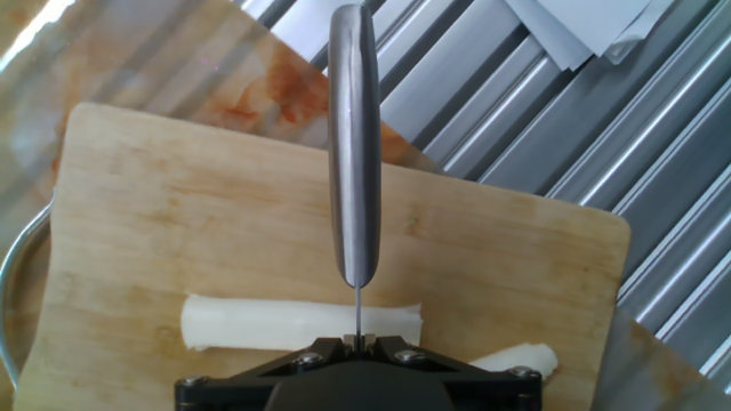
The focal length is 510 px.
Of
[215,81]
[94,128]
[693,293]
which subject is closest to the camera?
[94,128]

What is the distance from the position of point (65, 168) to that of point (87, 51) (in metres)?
0.072

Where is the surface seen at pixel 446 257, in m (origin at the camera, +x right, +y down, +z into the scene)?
(0.046, 0.033, 0.305)

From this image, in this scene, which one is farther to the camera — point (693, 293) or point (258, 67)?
point (693, 293)

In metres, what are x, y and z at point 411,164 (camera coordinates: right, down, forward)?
(0.027, -0.022, 0.320)

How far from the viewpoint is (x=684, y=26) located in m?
0.331

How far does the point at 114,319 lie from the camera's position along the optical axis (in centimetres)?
29.6

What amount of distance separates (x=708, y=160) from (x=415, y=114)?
0.633ft

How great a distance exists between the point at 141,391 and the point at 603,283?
27.9 cm

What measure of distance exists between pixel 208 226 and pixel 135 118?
0.073 m

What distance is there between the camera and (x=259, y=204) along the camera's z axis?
0.977 feet

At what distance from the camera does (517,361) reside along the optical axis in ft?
0.965

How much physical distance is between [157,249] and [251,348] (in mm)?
79

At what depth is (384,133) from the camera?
0.319 meters

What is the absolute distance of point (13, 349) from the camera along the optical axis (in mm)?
307

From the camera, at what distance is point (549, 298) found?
31.0cm

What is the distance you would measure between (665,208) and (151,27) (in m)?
0.339

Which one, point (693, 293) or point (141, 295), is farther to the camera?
point (693, 293)

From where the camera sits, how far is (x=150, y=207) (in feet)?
0.966

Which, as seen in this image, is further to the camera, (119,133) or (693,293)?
(693,293)

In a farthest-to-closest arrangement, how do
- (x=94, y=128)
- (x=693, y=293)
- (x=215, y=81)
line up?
(x=693, y=293), (x=215, y=81), (x=94, y=128)

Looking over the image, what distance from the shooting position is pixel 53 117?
307 mm

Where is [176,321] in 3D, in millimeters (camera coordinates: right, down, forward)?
(-111, 69, 298)
